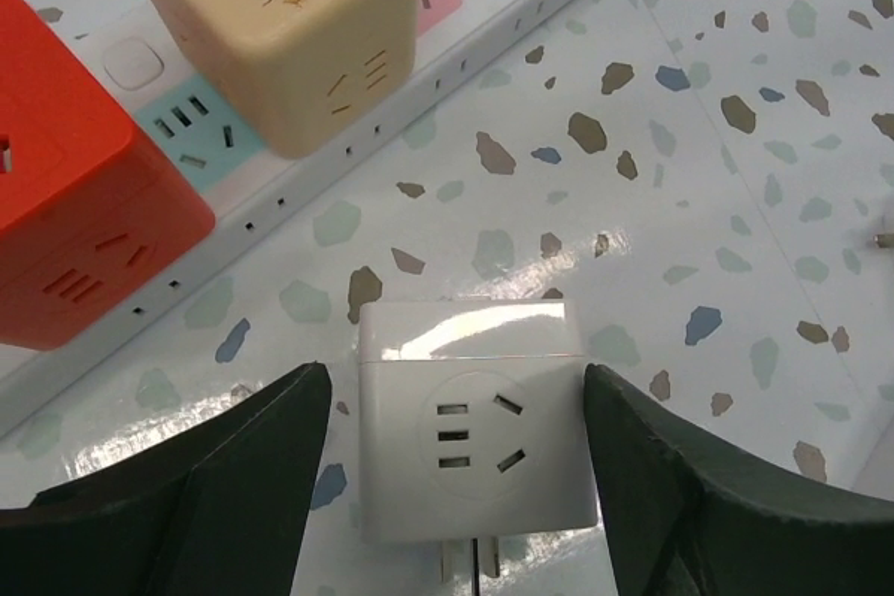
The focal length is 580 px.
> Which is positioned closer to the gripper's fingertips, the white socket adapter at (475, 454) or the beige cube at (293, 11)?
the white socket adapter
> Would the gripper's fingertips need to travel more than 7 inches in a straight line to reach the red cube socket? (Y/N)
N
